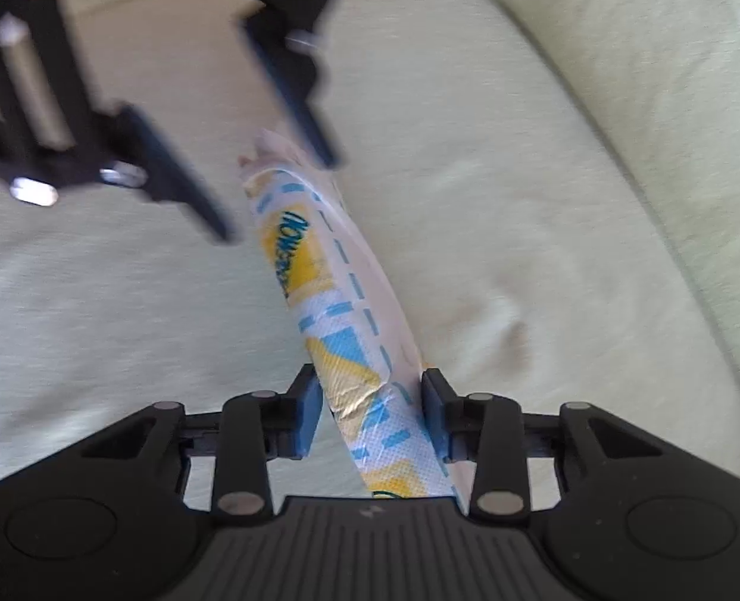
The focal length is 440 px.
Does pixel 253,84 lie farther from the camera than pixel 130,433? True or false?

True

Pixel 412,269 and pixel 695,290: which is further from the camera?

Pixel 695,290

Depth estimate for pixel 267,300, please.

Approx. 0.239 metres

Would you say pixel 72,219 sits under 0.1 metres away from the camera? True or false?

False

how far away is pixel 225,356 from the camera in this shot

Approx. 0.225 metres

